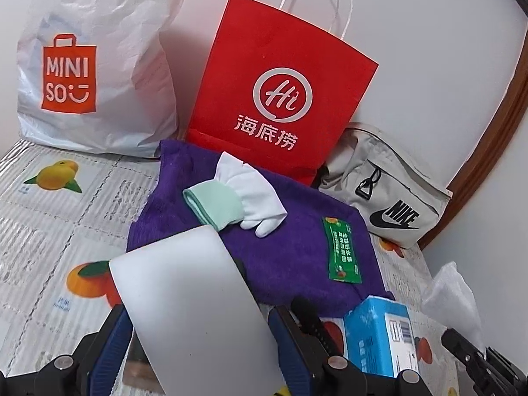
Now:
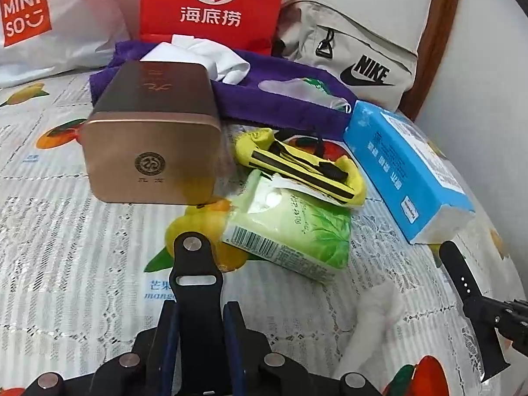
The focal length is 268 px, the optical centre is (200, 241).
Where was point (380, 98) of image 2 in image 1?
[400, 239]
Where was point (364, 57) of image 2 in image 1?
[400, 202]
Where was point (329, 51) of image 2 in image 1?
[368, 191]
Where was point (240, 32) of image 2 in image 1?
[290, 156]
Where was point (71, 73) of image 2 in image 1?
[109, 158]
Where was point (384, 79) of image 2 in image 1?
[410, 223]
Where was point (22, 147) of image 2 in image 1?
[52, 278]
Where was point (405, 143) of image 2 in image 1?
[388, 358]
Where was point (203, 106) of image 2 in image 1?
hidden
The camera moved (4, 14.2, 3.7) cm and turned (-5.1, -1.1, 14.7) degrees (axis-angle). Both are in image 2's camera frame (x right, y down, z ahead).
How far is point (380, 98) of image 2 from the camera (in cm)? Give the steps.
Match in image 1: (400, 239)
Lens distortion: too large to triangulate
Depth ~ 40.1 cm
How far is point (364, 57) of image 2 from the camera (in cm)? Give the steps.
Match in image 1: (400, 202)
Lens distortion: too large to triangulate
Depth ~ 34.1 cm
